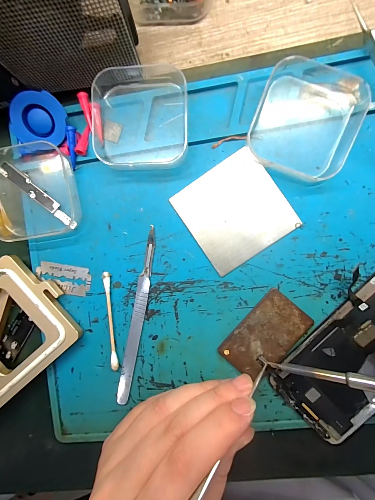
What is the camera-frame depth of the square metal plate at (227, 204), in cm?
16.6
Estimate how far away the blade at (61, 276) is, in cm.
17.8
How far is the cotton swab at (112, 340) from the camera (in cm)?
17.5
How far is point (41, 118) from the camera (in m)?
0.16
